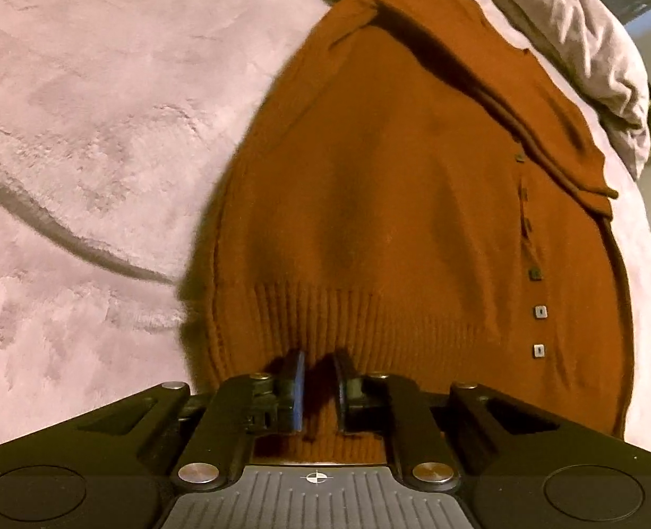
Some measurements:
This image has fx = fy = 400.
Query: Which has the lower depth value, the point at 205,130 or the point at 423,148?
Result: the point at 205,130
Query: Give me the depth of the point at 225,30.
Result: 20cm
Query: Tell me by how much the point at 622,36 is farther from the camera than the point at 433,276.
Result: 28cm
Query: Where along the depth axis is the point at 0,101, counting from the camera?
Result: 12cm
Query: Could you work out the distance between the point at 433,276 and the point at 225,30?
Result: 18cm
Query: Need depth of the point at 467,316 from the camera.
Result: 21cm
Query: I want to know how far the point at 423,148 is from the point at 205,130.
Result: 13cm
